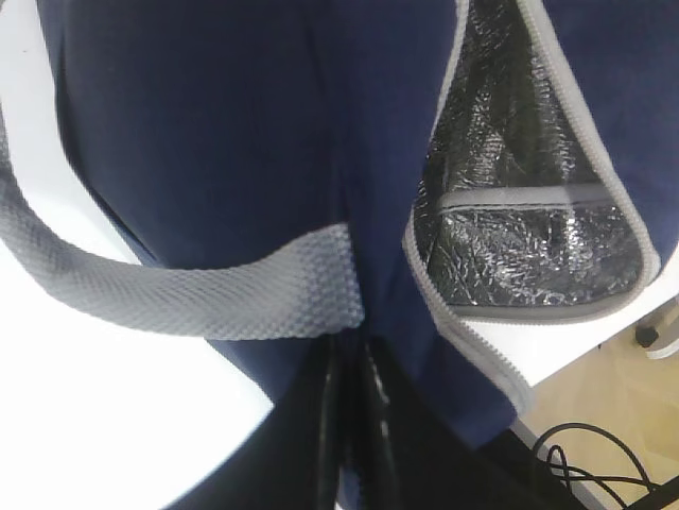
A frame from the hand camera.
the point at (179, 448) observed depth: 28.9 centimetres
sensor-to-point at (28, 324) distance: 26.6 centimetres
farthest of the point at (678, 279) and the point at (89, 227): the point at (678, 279)
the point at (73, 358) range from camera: 27.2 centimetres
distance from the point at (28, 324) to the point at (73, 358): 2.8 centimetres
